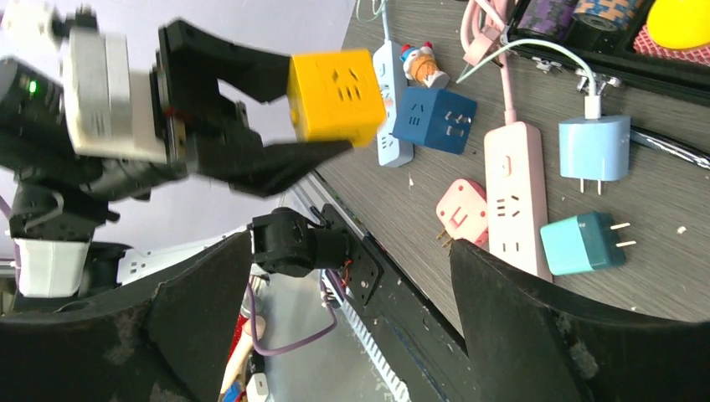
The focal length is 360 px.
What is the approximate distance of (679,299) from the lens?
0.770 ft

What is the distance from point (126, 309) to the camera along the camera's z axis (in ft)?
0.234

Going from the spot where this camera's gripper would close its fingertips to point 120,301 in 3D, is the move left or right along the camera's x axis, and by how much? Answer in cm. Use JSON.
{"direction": "left", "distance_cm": 4.8}

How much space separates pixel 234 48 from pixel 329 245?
1.087 ft

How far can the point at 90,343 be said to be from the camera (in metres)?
0.060

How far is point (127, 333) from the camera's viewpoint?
7.0 centimetres

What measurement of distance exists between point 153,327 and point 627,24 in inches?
12.92

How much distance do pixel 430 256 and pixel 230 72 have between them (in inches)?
11.44

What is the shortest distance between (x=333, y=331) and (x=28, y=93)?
1.615 feet

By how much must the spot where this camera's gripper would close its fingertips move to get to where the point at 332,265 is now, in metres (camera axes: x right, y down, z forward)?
(-0.033, 0.079, 0.397)

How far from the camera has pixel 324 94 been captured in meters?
0.252

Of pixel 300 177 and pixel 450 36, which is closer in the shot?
pixel 300 177

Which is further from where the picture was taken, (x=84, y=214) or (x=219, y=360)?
(x=84, y=214)

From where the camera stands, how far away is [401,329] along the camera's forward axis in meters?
0.455

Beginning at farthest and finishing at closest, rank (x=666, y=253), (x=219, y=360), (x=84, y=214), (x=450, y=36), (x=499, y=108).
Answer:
1. (x=450, y=36)
2. (x=499, y=108)
3. (x=84, y=214)
4. (x=666, y=253)
5. (x=219, y=360)

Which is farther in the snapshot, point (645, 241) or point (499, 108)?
point (499, 108)

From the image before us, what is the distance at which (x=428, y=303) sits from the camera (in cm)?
42.9

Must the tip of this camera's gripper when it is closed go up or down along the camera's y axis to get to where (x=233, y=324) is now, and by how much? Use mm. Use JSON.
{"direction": "down", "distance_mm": 27}

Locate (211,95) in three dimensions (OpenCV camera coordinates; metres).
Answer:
(-0.104, -0.076, 0.257)

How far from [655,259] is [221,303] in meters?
0.282

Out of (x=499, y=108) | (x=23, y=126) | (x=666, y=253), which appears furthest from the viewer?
(x=499, y=108)

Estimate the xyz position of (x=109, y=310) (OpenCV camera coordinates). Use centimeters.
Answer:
(-4.9, 2.1, 7.0)

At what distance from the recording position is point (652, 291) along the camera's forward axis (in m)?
0.247

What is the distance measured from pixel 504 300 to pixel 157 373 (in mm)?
85

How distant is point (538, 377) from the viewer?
76 mm

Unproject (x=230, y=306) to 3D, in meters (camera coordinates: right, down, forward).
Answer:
(-0.044, 0.036, 0.126)

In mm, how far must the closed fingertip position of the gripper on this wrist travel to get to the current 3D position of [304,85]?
143
